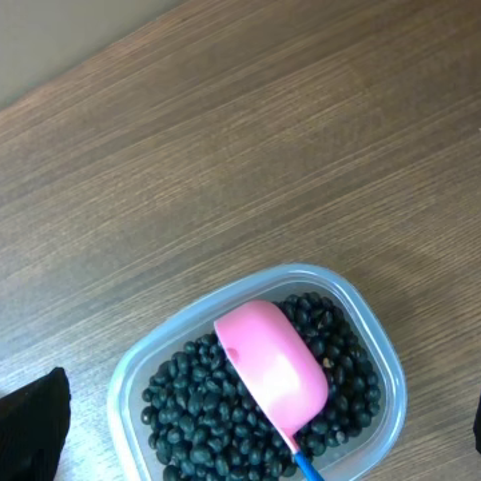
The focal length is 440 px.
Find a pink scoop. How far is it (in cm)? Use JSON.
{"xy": [267, 353], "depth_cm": 21.7}
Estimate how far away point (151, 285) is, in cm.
33.8
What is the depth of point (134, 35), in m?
0.407
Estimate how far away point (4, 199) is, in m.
0.387
